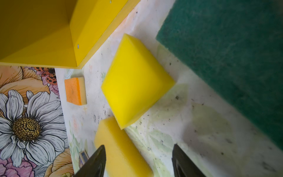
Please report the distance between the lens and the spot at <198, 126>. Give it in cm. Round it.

It's roughly 9 cm from the lens.

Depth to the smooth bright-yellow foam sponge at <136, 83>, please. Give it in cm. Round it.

The depth is 10 cm.

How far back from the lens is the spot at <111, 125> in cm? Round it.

Depth: 16 cm.

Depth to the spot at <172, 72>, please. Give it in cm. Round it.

Depth: 10 cm.

